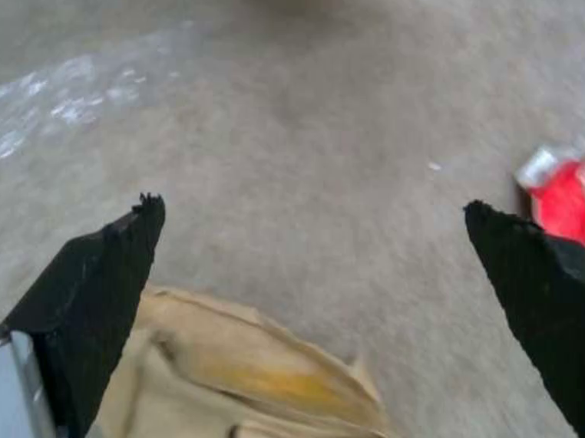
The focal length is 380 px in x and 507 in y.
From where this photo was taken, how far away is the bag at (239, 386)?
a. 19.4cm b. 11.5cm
a. 19.4cm
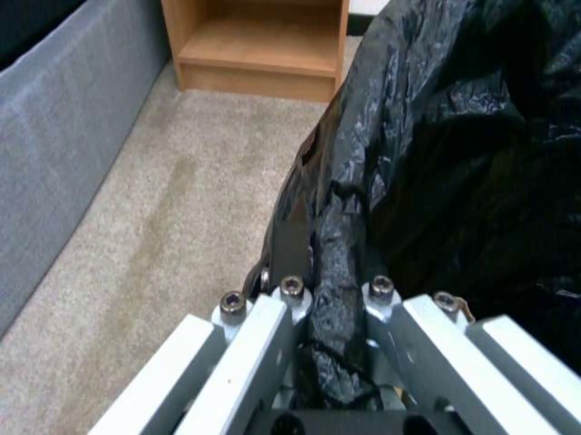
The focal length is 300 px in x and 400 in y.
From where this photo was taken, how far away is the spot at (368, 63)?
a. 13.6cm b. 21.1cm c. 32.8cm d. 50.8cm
a. 13.6cm
